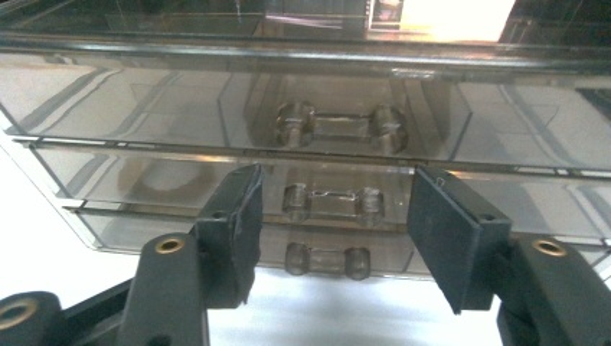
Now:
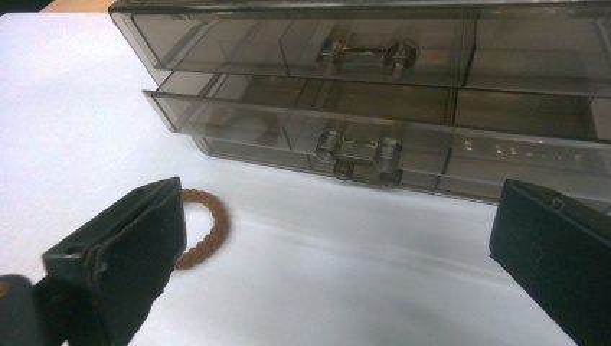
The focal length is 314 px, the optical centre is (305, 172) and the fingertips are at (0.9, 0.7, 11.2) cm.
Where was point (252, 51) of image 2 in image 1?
[174, 112]
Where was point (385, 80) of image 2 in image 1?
[373, 153]
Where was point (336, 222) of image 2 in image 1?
[287, 328]
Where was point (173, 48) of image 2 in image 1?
[43, 105]
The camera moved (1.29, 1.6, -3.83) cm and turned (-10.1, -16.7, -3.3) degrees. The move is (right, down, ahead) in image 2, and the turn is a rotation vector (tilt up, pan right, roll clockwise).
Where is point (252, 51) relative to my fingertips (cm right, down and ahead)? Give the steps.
Match in image 1: (174, 112)
Lens distortion: small
With the camera's turn undone = (174, 112) rotated by (10.1, 16.7, 3.3) degrees = (274, 54)
Disparity in x = 274 − 252 = 22 px
Pixels from centre = 274 − 305 = -31 px
Depth = (focal length × move right − pixels from centre × move ahead) ÷ disparity = (314 × 1.29 − (-31) × (-3.83)) ÷ 22 = (405.06 − 118.73) ÷ 22 = 286.33 ÷ 22 = 13.0 cm
Right of the camera = (x − centre x) × depth ÷ focal length = (252 − 305) × 13.0 ÷ 314 = -2.2 cm
Down from the camera = (y − centre y) × depth ÷ focal length = (51 − 172) × 13.0 ÷ 314 = -5.0 cm
From the fingertips = (right, down, depth) − fingertips = (-2.2, -5.0, 13.0) − (0.9, 0.7, 11.2) = (-3.1, -5.7, 1.8) cm
Would the fingertips close on that exact spot? no
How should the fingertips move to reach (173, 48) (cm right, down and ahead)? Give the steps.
Match in image 1: (43, 105)
Lens distortion: small
With the camera's turn undone = (43, 105) rotated by (10.1, 16.7, 3.3) degrees = (167, 50)
Disparity in x = 167 − 173 = -6 px, too small to triangulate
Depth by eye ≈ 14.7 cm
Right of the camera = (x − centre x) × depth ÷ focal length = (173 − 305) × 14.7 ÷ 314 = -6.2 cm
Down from the camera = (y − centre y) × depth ÷ focal length = (48 − 172) × 14.7 ÷ 314 = -5.8 cm
From the fingertips = (right, down, depth) − fingertips = (-6.2, -5.8, 14.7) − (0.9, 0.7, 11.2) = (-7.1, -6.5, 3.5) cm
Would the fingertips close on that exact spot? no
